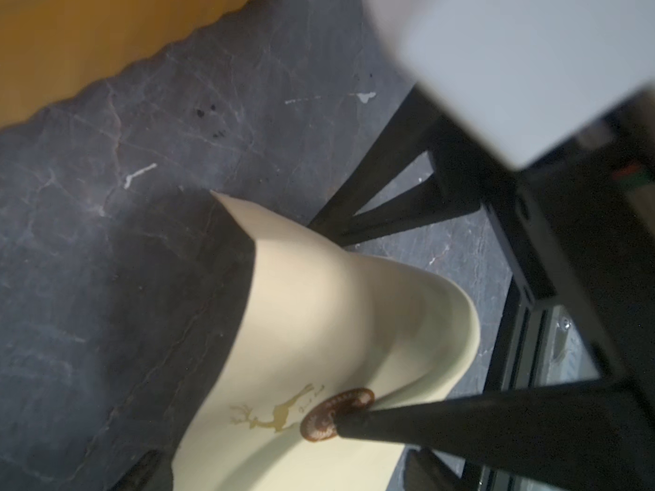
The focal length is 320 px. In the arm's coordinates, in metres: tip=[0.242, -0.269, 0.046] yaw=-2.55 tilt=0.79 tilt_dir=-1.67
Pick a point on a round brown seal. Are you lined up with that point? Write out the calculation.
Round brown seal: pixel (326, 413)
Where the gripper would land if lowered straight down: (236, 425)
Gap right in the image ~ 0.029 m
Gap up in the image ~ 0.005 m
Image right, in the arm's axes = (cos(yaw), sin(yaw)) = (cos(-2.55), sin(-2.55)) = (-0.830, -0.558)
Image up, in the arm's axes = (-sin(yaw), cos(yaw)) = (0.558, -0.830)
Move = gap right * image right + gap up * image up = 0.029 * (-0.830, -0.558) + 0.005 * (0.558, -0.830) = (-0.021, -0.020) m
New position = tip + move = (0.242, -0.269) + (-0.021, -0.020) = (0.221, -0.289) m
Length of the move = sqrt((-0.021)**2 + (-0.020)**2) = 0.029 m
Lined up (within 0.02 m)? 0.029 >= 0.02, so no
